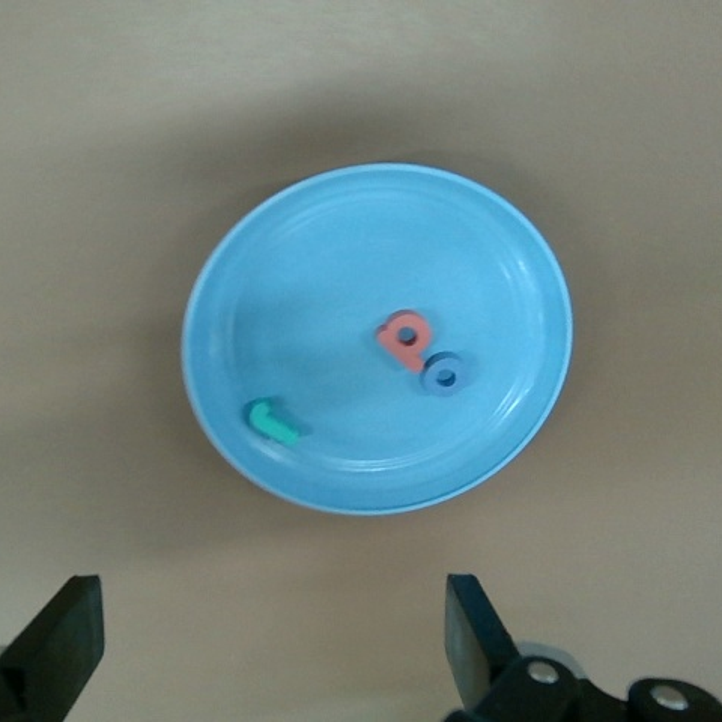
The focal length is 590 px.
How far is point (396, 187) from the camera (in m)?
0.280
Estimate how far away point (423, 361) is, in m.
0.324
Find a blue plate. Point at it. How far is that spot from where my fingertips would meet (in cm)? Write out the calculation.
Where the fingertips would meet: pixel (276, 587), depth ~ 16.4 cm
Blue plate: pixel (313, 405), depth ~ 33.3 cm
Forward = object depth - fingertip depth = 33.3 - 16.4 = 16.9 cm
Right of the fingertips ~ 1.1 cm
Down from the fingertips ~ -4.1 cm
Straight-line distance = sqrt(forward**2 + right**2 + down**2) = sqrt(16.9**2 + 1.1**2 + (-4.1)**2) = 17.4 cm
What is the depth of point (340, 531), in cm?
38.8
